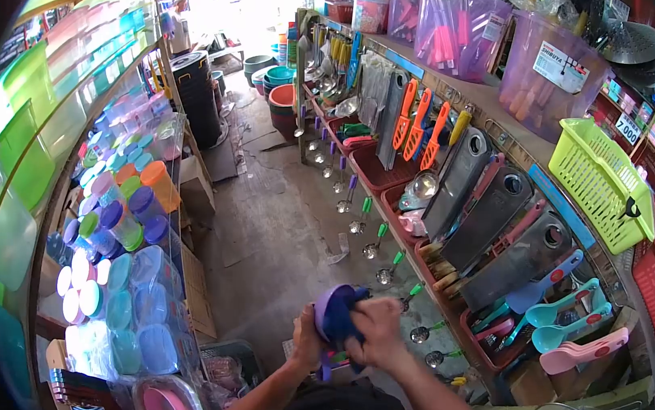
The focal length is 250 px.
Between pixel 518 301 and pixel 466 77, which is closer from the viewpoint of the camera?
pixel 518 301

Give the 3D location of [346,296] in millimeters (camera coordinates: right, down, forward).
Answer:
(27, 142, 367)

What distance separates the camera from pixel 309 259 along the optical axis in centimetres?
151.8

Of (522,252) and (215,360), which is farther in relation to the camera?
(215,360)

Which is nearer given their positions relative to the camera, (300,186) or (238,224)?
(238,224)

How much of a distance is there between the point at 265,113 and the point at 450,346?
2.606 metres

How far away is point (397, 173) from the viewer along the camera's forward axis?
3.463 ft

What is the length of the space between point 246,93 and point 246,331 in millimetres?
2575

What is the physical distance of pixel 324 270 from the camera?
4.804 feet

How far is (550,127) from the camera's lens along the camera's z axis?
1.149 feet

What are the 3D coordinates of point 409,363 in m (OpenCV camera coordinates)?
(0.125, 0.252, 0.320)

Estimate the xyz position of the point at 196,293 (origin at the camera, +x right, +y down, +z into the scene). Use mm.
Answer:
(-728, 478, 1171)

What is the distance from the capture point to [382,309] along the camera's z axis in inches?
13.57

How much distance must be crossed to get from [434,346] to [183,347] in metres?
1.293

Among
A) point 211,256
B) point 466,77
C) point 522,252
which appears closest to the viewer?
point 522,252

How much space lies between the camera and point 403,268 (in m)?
1.443

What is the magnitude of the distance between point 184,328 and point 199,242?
1047mm

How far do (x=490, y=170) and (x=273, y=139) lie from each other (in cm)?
198.4

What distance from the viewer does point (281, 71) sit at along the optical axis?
2304 mm

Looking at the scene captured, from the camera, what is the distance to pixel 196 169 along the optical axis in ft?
4.886

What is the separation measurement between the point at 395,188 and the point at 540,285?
26.79 inches

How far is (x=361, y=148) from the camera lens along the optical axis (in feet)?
3.373

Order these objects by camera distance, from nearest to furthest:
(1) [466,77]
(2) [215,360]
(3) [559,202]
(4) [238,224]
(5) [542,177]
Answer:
(3) [559,202] → (5) [542,177] → (1) [466,77] → (2) [215,360] → (4) [238,224]
